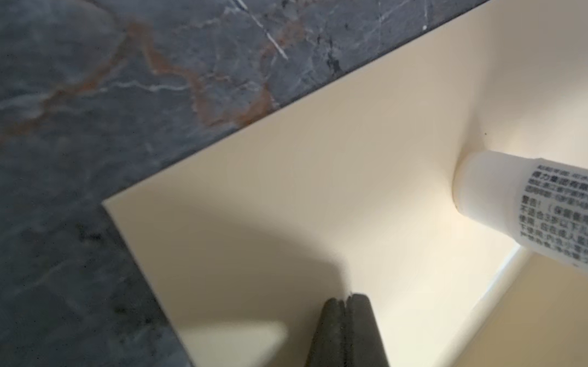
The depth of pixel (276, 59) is 80 mm.
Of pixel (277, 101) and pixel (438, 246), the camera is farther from pixel (438, 246).
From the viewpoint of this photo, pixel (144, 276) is 78 mm away.
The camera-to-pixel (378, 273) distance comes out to 109 mm.
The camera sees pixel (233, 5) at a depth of 73 mm.
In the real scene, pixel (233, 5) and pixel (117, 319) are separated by 60 mm, point to point.
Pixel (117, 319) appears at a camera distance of 78 mm.
